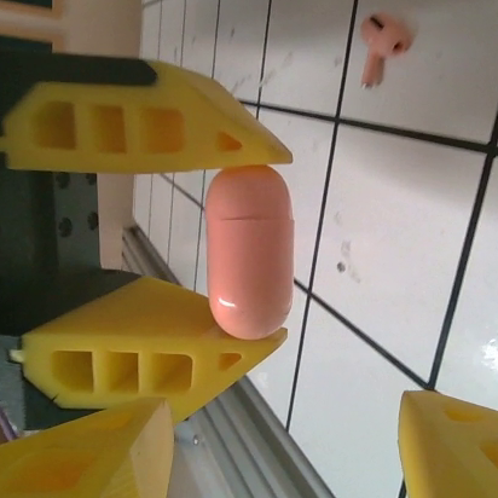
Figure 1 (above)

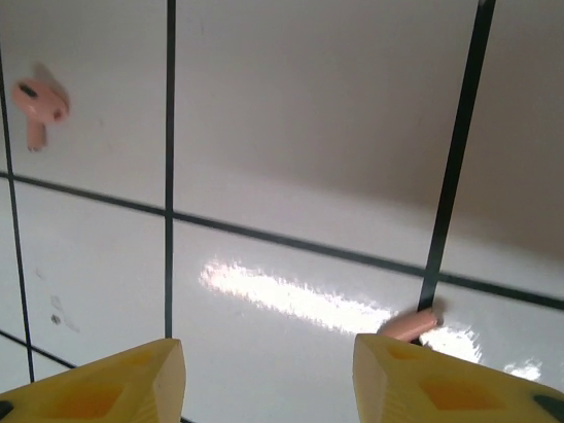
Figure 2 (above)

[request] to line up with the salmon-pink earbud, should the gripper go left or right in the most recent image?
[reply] left
